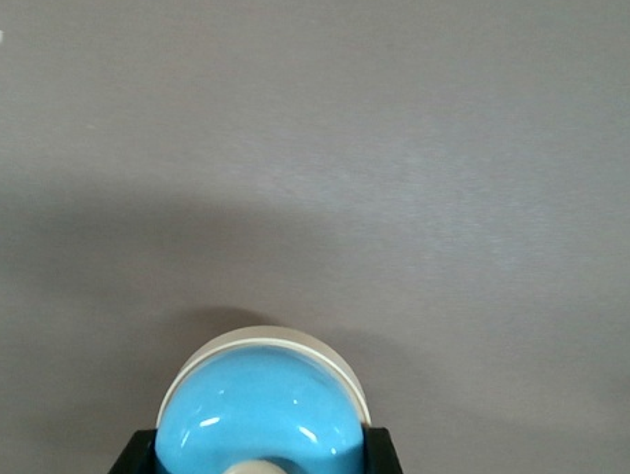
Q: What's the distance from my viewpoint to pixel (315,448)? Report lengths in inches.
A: 5.1 in
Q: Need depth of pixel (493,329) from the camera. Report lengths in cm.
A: 20.1 cm
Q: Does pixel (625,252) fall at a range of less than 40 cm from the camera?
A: yes
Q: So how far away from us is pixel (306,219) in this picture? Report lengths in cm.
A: 19.6 cm
